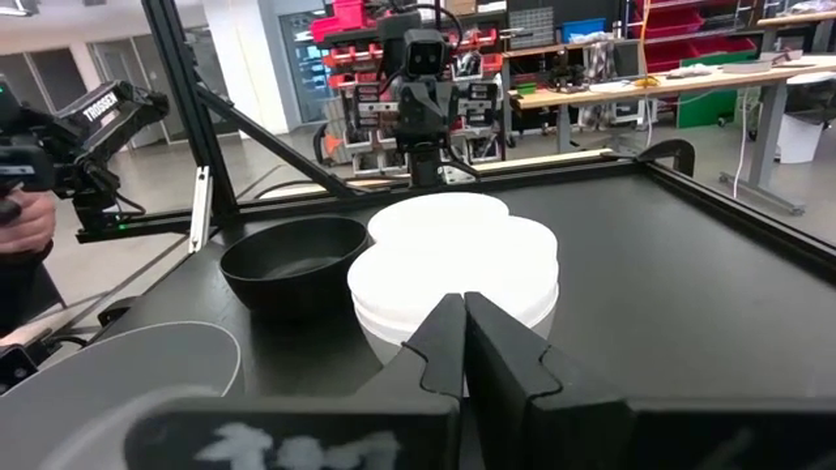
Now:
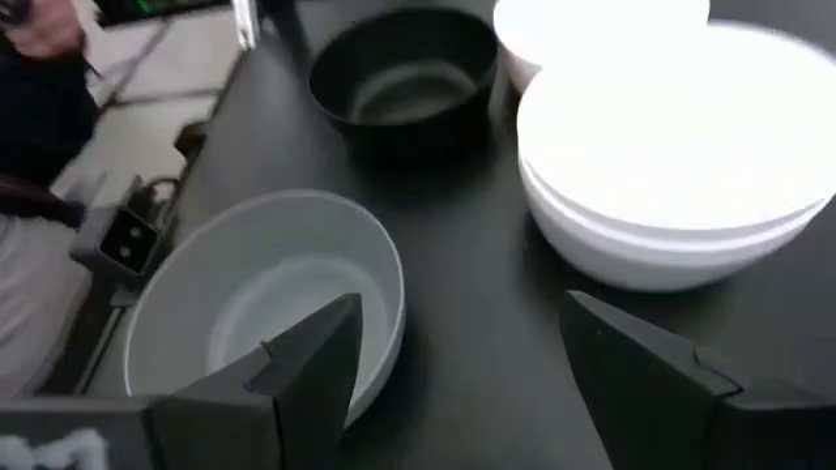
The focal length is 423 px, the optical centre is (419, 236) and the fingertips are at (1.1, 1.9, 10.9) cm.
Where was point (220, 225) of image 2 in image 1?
[101, 346]
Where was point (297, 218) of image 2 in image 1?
[171, 345]
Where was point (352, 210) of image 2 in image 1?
[215, 331]
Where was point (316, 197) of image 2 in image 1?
[191, 324]
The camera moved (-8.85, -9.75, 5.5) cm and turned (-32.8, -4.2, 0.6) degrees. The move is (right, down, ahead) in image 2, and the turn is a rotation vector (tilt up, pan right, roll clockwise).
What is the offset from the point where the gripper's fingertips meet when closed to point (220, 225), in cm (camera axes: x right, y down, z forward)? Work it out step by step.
Same point in image 1: (101, 346)
Lens distortion: small
With the camera's turn undone = (101, 346) rotated by (32.8, 4.2, -0.6) degrees = (142, 101)
Disparity in y = 101 - 225 = -124 px
Pixels from centre = 101 - 236 = -135 px
Depth = (focal length * move down - pixels from centre * move ahead) / disparity = (423 * (-9.75) - (-135) * 5.5) / (-124) = (-4124.25 - (-742.5)) / (-124) = -3381.75 / (-124) = 27.3 cm
Right of the camera ~ -13.0 cm
Down from the camera ~ -0.7 cm
Offset = (right, down, depth) - fingertips = (-13.0, -0.7, 27.3) - (1.1, 1.9, 10.9) = (-14.1, -2.6, 16.4) cm
Between the fingers? no
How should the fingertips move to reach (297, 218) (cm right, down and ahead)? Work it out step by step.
Same point in image 1: (171, 345)
Lens distortion: small
With the camera's turn undone = (171, 345) rotated by (32.8, 4.2, -0.6) degrees = (207, 99)
Disparity in y = 99 - 218 = -119 px
Pixels from centre = 99 - 236 = -137 px
Depth = (focal length * move down - pixels from centre * move ahead) / disparity = (423 * (-9.75) - (-137) * 5.5) / (-119) = (-4124.25 - (-753.5)) / (-119) = -3370.75 / (-119) = 28.3 cm
Right of the camera = (x - centre x) * depth / focal length = (297 - 419) * 28.3 / 423 = -8.2 cm
Down from the camera = (y - centre y) * depth / focal length = (218 - 236) * 28.3 / 423 = -1.2 cm
Offset = (right, down, depth) - fingertips = (-8.2, -1.2, 28.3) - (1.1, 1.9, 10.9) = (-9.3, -3.1, 17.4) cm
Between the fingers? no
